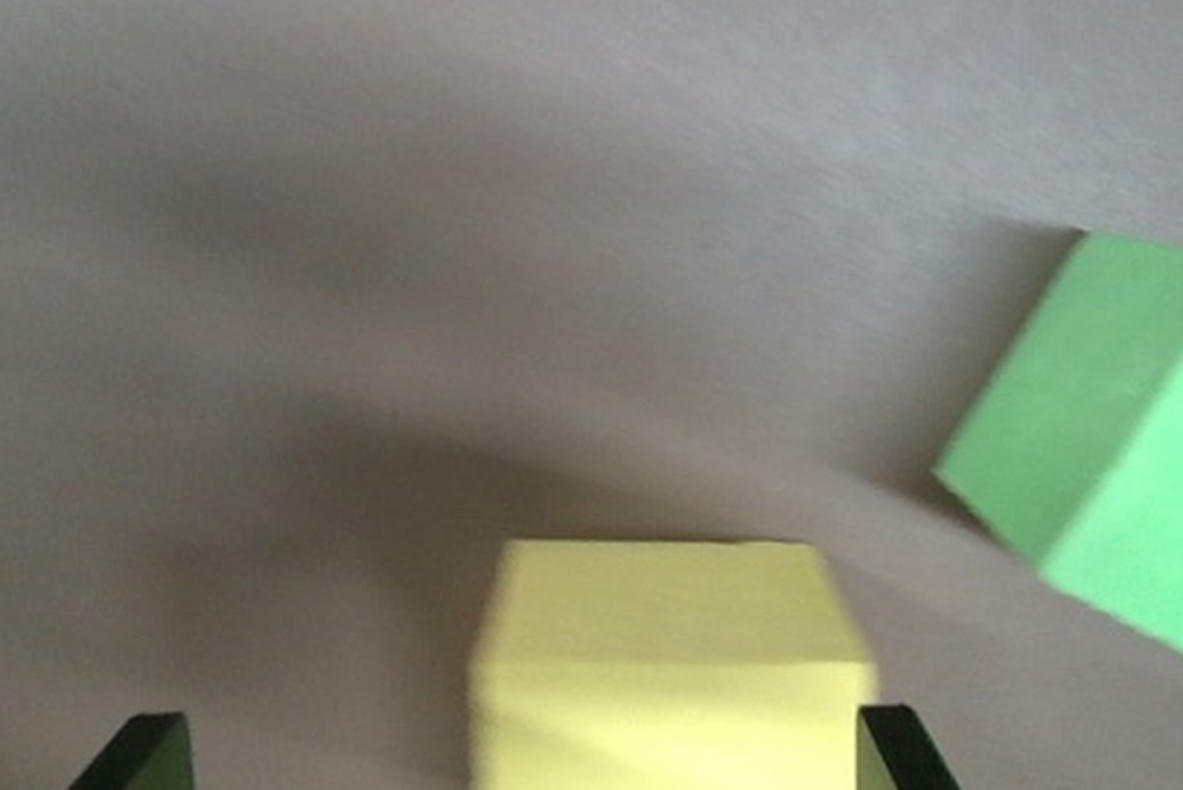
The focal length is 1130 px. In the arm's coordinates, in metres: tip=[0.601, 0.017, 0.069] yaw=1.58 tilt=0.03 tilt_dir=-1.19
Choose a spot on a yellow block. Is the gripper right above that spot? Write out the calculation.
Yellow block: pixel (665, 765)
Spot straight below the gripper: (540, 650)
Gap right in the picture ~ 0.021 m
Gap up in the picture ~ -0.017 m
Picture right, in the arm's axes = (cos(yaw), sin(yaw)) = (cos(1.58), sin(1.58)) = (-0.009, 1.000)
Picture up, in the arm's axes = (-sin(yaw), cos(yaw)) = (-1.000, -0.009)
Move = gap right * picture right + gap up * picture up = 0.021 * (-0.009, 1.000) + (-0.017) * (-1.000, -0.009) = (0.017, 0.021) m
Target = tip + move = (0.601, 0.017) + (0.017, 0.021) = (0.618, 0.038) m
Distance to move = sqrt(0.017**2 + 0.021**2) = 0.027 m
Lined up (within 0.02 m)? 0.027 >= 0.02, so no
